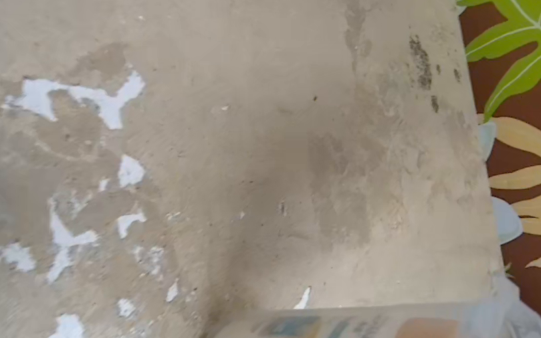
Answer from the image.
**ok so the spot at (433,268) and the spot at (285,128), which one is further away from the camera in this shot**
The spot at (433,268) is more distant.

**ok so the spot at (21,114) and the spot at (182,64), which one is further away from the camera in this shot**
The spot at (182,64) is more distant.

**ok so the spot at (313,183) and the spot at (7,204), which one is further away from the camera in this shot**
The spot at (313,183) is more distant.

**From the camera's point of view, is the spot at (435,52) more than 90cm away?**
nope

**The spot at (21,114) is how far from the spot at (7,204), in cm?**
They're about 3.6cm apart.

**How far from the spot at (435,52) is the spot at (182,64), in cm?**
It's about 38.3cm.

